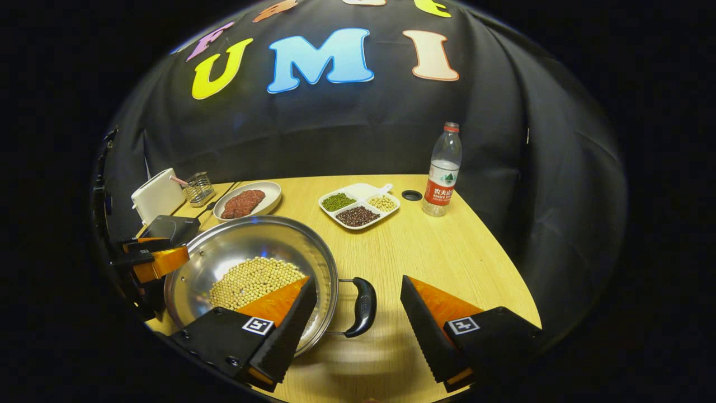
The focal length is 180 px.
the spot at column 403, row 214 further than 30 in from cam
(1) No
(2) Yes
1
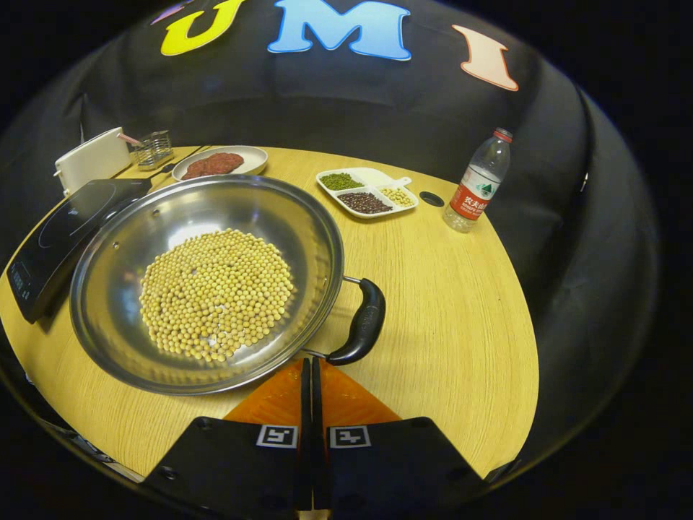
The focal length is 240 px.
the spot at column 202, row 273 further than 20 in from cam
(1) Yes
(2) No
2
